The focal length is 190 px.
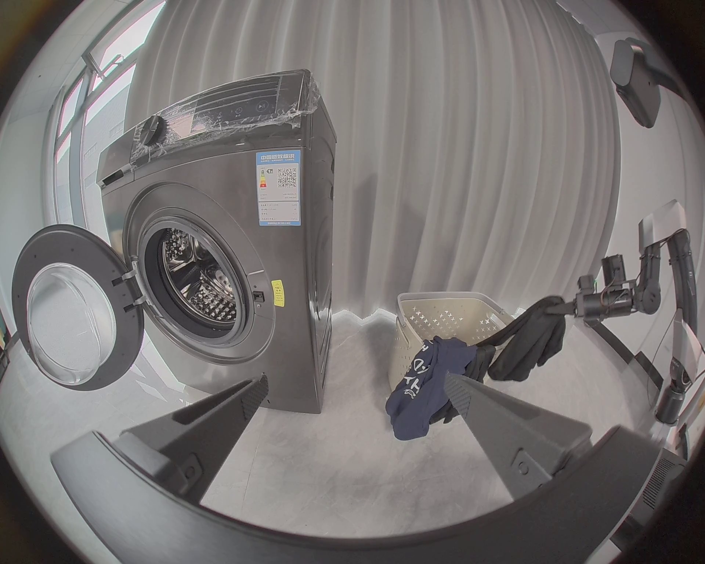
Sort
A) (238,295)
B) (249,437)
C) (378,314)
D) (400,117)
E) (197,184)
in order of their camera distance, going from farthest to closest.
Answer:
(378,314), (400,117), (249,437), (238,295), (197,184)

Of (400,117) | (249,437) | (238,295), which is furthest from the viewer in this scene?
(400,117)

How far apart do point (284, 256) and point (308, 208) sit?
8.6 centimetres

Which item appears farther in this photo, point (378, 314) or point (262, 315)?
point (378, 314)

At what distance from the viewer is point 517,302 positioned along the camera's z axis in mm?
1019

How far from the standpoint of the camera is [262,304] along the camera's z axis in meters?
0.35

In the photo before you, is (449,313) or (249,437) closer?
(249,437)

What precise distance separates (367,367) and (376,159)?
2.767 ft

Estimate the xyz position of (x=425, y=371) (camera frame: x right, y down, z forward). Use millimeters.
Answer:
(170, 207, 396)

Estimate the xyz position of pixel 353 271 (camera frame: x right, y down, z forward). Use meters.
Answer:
(0.009, -0.050, 0.944)

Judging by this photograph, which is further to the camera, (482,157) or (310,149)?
(482,157)

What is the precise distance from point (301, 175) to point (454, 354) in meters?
0.45

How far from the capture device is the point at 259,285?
1.085 feet

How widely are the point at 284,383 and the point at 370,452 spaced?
0.34 metres

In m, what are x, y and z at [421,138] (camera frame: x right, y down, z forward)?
(0.291, -0.596, 0.654)

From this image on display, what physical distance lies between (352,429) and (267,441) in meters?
0.27

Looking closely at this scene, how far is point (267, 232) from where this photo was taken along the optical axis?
0.28m

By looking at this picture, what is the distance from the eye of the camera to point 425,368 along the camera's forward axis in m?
0.40

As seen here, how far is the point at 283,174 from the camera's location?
24.0 centimetres

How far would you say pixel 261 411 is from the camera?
0.54 meters

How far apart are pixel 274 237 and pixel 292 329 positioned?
18.5 cm

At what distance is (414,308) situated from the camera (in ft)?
2.06

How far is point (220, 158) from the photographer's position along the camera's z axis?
22.2 centimetres
